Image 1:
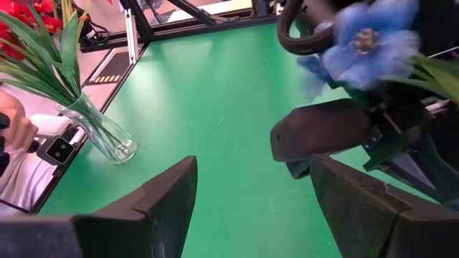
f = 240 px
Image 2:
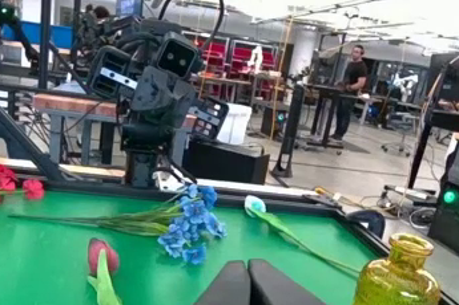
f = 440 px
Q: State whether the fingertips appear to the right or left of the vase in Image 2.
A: left
